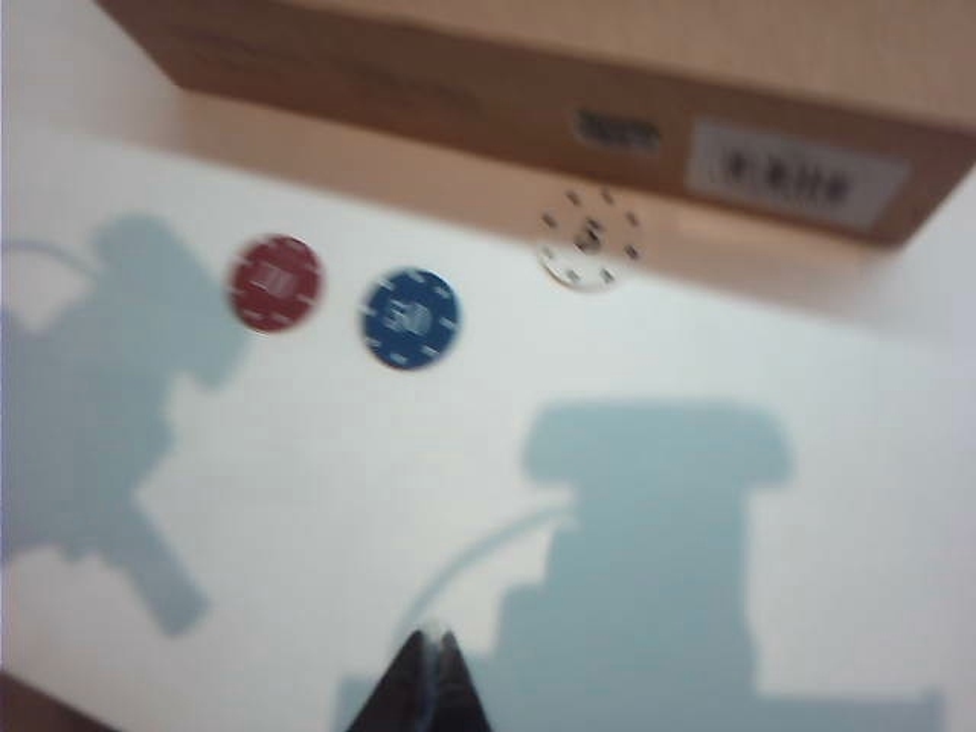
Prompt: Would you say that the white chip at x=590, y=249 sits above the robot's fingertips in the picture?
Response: Yes

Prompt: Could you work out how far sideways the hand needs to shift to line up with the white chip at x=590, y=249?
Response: 0.040 metres right

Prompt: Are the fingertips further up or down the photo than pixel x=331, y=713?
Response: Up

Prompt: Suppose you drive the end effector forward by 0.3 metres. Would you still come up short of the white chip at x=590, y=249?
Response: No

